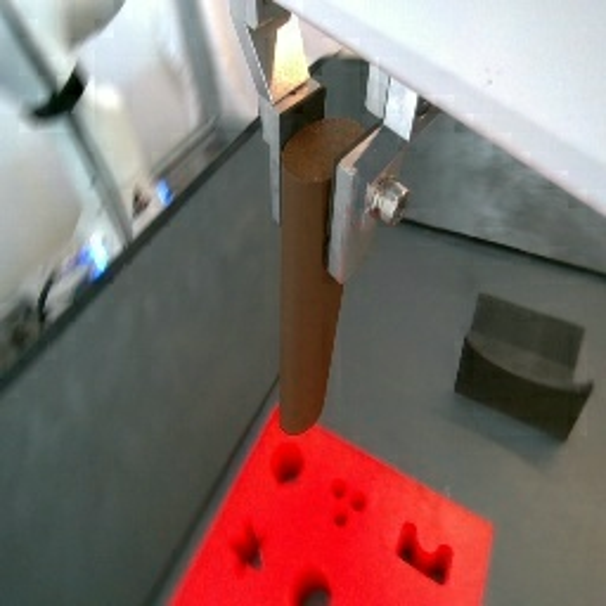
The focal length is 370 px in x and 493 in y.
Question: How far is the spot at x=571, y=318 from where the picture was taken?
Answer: 490 mm

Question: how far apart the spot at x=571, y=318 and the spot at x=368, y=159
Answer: 518 mm

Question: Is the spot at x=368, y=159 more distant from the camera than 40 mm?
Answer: yes

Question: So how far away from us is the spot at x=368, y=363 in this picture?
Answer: 502 mm

